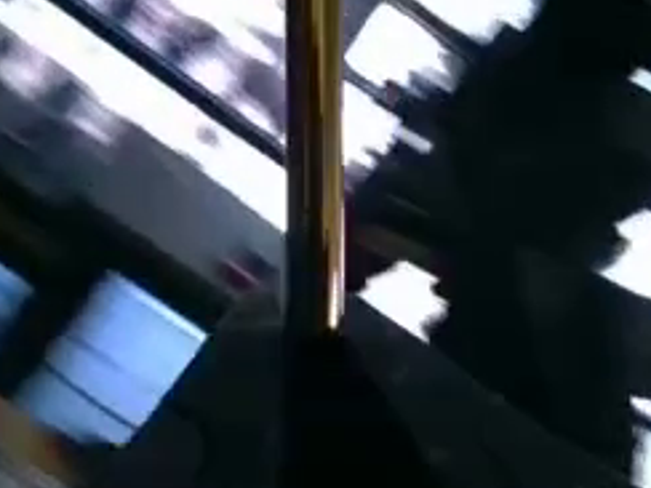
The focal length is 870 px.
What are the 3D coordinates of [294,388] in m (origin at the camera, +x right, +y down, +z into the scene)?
(-0.003, 0.014, 0.086)

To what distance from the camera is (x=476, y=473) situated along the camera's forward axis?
2.60 inches

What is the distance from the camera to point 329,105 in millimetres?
95

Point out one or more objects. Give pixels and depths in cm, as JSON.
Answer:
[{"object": "stem", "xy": [302, 97], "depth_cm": 9.4}]

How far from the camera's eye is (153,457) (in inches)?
2.56

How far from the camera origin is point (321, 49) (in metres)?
0.093

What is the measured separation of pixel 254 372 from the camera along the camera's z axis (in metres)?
0.081

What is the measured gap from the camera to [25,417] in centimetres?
85.5

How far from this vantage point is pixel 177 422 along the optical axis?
71mm

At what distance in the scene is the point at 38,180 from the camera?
3.724 ft
